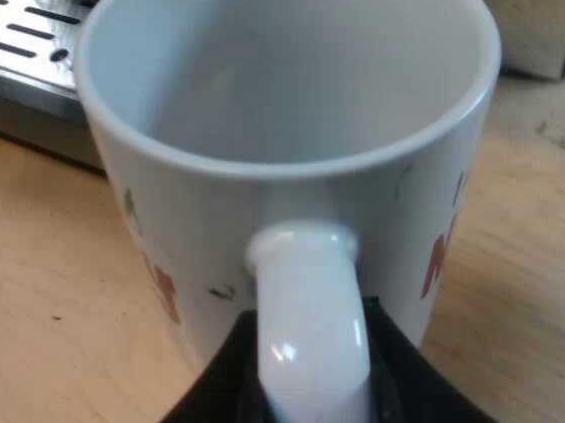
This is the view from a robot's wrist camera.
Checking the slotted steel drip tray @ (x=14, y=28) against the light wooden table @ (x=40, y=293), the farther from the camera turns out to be the slotted steel drip tray.
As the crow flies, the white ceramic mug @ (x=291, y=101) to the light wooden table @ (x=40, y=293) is 0.209 m.
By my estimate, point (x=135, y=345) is 0.298 m from the camera.
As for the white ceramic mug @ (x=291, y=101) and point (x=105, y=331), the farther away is point (x=105, y=331).
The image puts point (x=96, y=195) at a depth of 0.358 m.
